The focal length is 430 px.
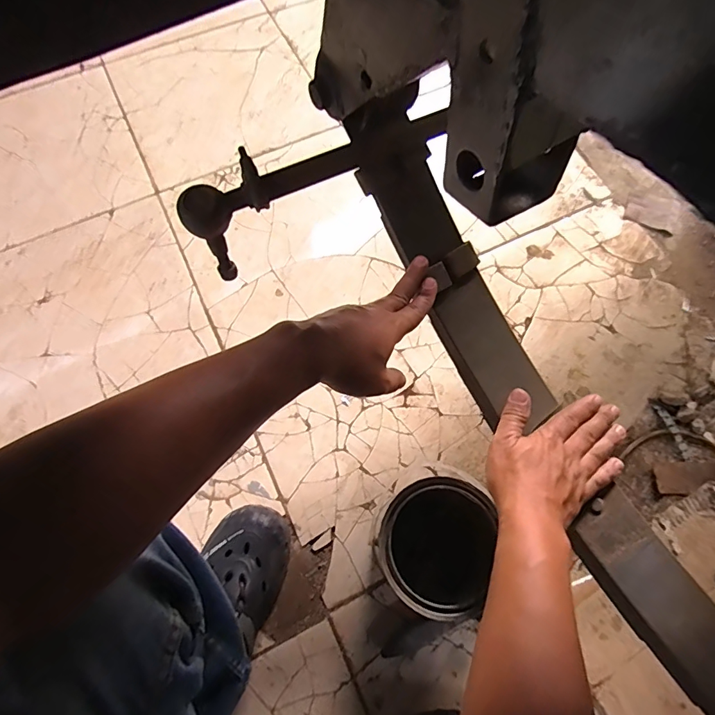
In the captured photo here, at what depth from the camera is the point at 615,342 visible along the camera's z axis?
29.25 inches

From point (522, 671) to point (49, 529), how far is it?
0.278m

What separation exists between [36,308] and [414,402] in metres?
0.678

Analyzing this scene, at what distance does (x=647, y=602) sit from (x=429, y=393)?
0.395m

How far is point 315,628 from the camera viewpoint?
595mm

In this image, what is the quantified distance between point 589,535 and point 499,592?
151 millimetres

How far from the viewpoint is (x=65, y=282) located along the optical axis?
0.777m

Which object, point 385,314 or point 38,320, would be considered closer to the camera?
point 385,314

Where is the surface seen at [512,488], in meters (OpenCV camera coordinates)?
(0.130, 0.110, 0.362)

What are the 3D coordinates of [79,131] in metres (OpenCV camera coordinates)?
(-0.585, -0.477, 0.909)

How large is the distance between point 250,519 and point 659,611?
470 mm

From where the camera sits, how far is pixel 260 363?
282 millimetres

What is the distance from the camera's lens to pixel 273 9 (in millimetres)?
1027

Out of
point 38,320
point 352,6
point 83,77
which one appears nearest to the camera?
point 352,6

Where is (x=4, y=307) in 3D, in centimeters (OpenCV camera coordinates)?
(-61.5, -8.7, 75.1)

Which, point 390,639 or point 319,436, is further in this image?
point 319,436

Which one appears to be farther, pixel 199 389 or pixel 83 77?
pixel 83 77

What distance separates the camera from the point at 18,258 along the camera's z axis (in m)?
0.797

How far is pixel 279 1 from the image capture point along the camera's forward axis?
1.025 m

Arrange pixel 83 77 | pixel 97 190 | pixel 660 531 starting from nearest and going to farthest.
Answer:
1. pixel 660 531
2. pixel 97 190
3. pixel 83 77

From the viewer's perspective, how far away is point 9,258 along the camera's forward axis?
794mm

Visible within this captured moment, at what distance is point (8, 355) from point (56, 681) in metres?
0.679

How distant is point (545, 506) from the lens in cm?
35.0
